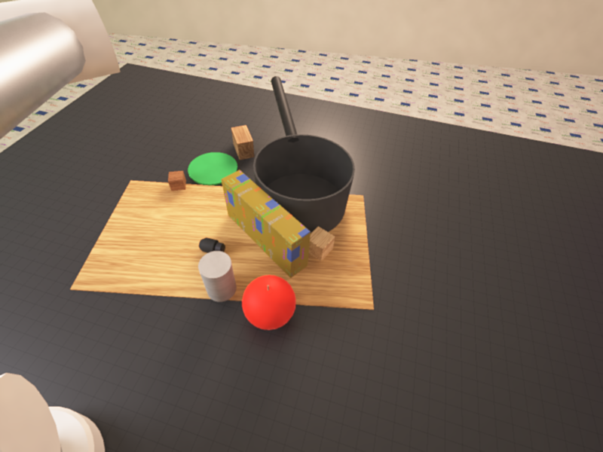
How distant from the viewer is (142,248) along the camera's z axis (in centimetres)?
55.9

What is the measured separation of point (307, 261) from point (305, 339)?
12.2 centimetres

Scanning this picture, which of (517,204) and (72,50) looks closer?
(72,50)

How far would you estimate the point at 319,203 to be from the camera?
0.521 m

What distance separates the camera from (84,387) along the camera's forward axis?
0.422 m

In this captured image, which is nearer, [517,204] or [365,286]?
[365,286]

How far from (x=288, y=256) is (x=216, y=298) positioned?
12.2cm

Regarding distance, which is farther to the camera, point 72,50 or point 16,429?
point 72,50

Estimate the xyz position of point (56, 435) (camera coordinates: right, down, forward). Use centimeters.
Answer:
(-23.3, 20.0, 32.1)

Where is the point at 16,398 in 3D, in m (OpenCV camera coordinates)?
(-0.244, 0.148, 0.289)

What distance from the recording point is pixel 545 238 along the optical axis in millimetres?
608

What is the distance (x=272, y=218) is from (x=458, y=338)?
31.8cm

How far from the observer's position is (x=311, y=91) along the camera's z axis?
100.32 inches

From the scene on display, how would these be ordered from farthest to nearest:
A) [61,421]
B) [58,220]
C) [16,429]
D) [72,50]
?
[58,220]
[72,50]
[61,421]
[16,429]

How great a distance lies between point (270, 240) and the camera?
515mm

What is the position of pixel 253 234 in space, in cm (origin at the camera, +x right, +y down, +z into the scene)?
(-8.0, 1.4, 56.0)

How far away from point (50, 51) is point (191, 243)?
31.3 cm

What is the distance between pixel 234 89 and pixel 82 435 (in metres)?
0.803

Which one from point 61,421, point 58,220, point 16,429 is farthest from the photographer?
point 58,220

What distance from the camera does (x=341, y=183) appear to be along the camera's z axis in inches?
25.15

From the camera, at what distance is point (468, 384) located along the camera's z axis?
0.442m

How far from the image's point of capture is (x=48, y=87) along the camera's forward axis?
1.121 feet

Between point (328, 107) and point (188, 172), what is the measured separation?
40.1 centimetres
